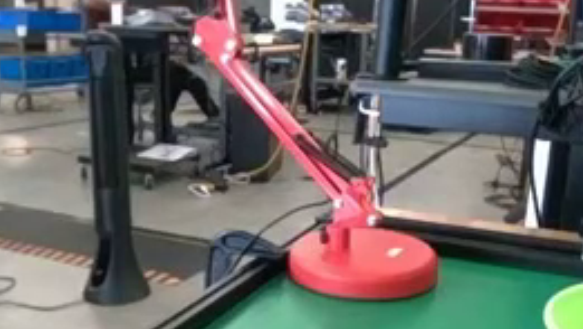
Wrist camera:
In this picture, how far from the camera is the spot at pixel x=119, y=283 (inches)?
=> 123.2 inches
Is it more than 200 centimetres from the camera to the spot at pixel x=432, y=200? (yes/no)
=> yes
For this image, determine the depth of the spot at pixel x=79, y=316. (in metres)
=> 2.958 metres
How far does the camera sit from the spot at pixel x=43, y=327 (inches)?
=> 112.1 inches
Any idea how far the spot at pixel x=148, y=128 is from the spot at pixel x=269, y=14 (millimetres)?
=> 1287 millimetres
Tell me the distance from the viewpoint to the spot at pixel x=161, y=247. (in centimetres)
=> 374.3 centimetres
